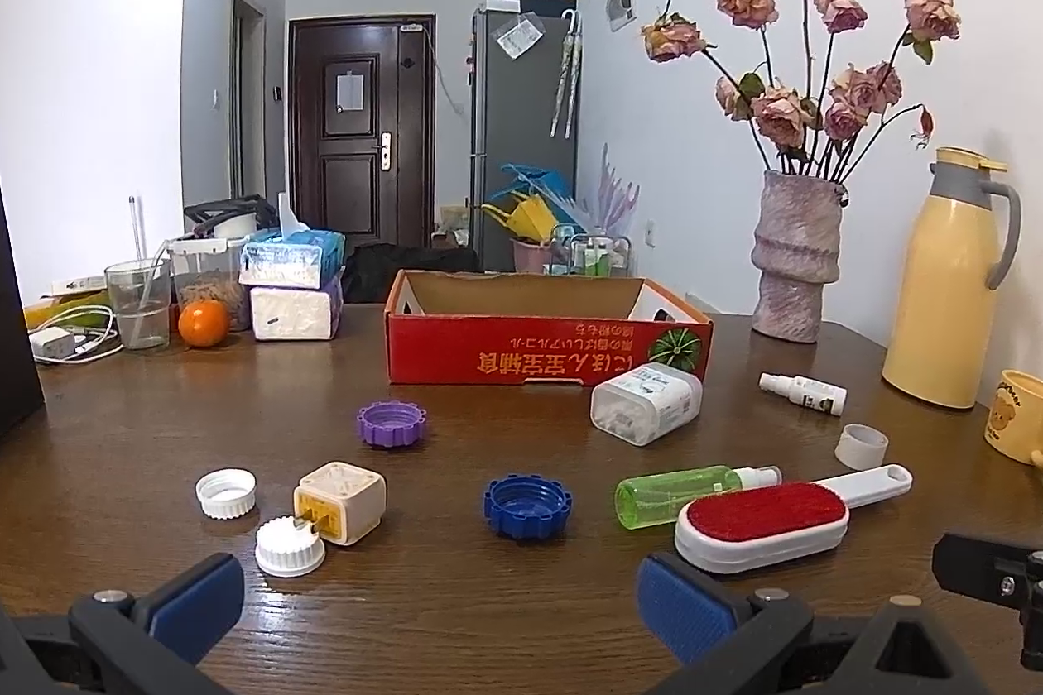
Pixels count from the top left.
From this photo, how wide is the blue cap at [527, 507]? Tell me briefly. -> It's about 5.4 centimeters across.
Please tell me the depth of the blue cap at [527, 507] as seen from the camera. Tell me briefly. -> Somewhere near 39.6 centimeters.
Report the depth value at the orange at [203, 322]. Tell me briefly. -> Roughly 70.3 centimeters from the viewpoint.
